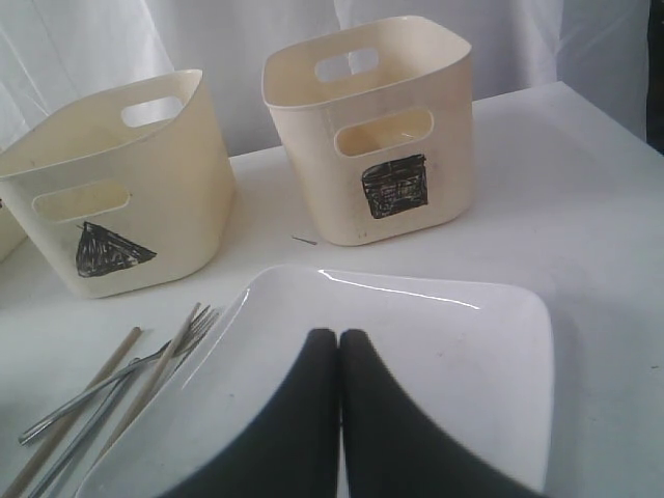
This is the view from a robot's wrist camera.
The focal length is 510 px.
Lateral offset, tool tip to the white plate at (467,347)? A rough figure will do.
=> Right 8 centimetres
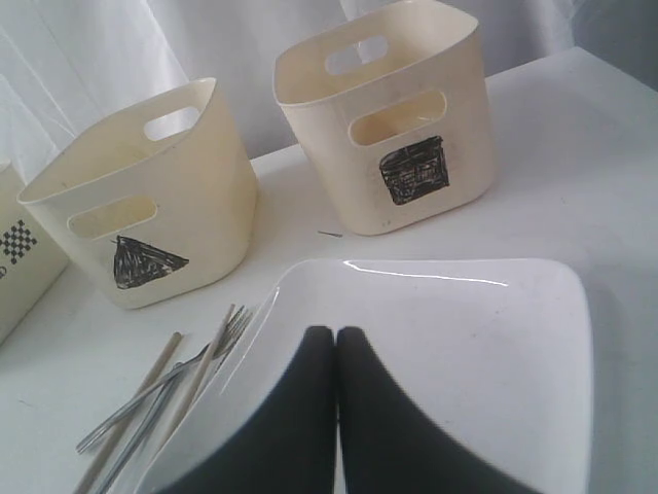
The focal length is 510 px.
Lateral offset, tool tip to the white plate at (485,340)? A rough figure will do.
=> Right 10 centimetres
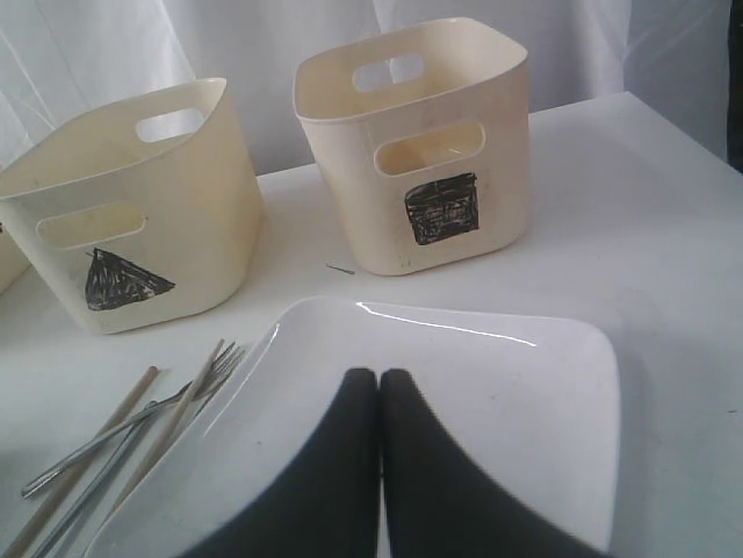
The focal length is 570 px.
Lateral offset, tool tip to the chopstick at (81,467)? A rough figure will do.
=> Left 17 centimetres
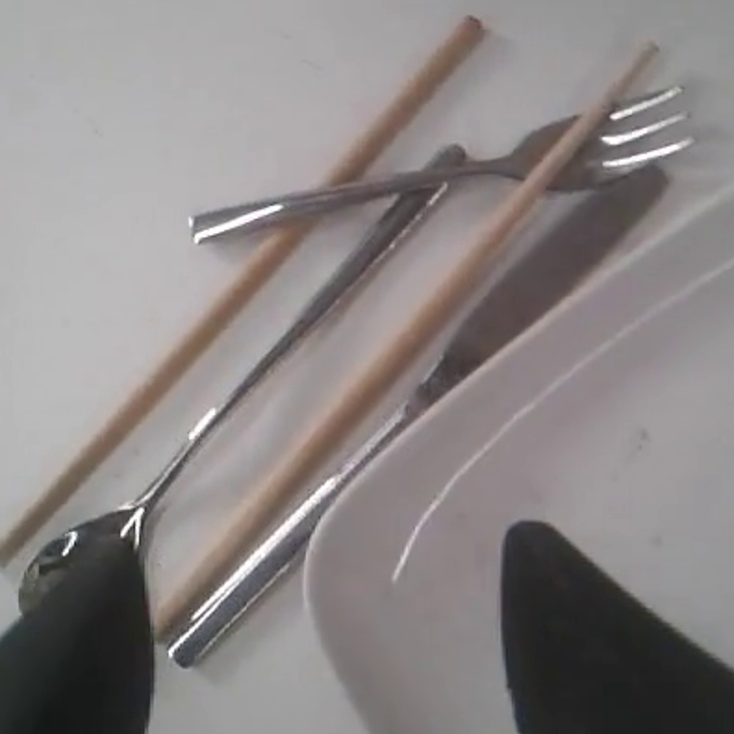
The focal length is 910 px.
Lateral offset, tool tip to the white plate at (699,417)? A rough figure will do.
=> Right 12 centimetres
